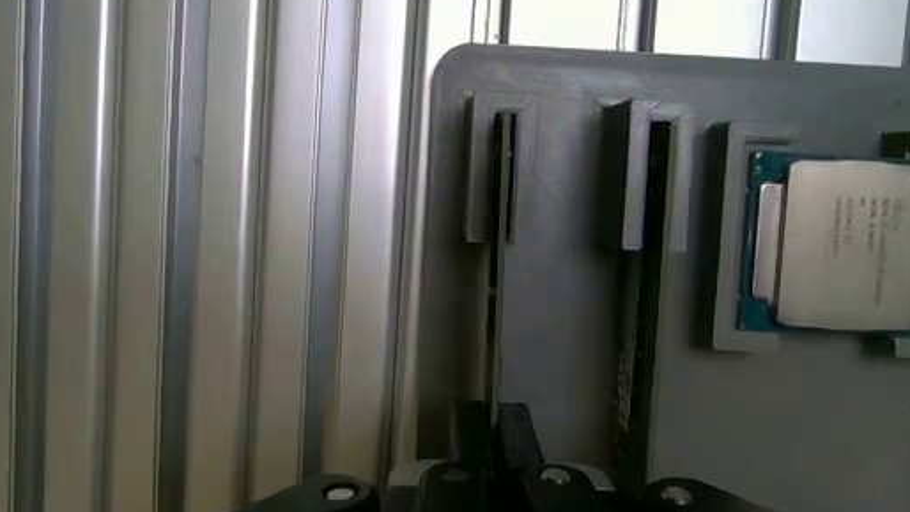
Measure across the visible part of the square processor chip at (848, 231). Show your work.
Actual span ≈ 4.2 cm
Endpoints: (844, 331), (851, 159)
Span in pixels = √((851 - 844)² + (331 - 159)²) = 172 px
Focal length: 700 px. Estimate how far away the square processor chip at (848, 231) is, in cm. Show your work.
Depth = focal length × actual span / span in pixels = 700 × 4.2 / 172 = 17.1 cm
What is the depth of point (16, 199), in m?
0.187
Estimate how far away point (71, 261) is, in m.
0.188
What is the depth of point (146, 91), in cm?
18.6
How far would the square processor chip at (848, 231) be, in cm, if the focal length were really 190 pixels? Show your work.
Depth = focal length × actual span / span in pixels = 190 × 4.2 / 172 = 4.6 cm
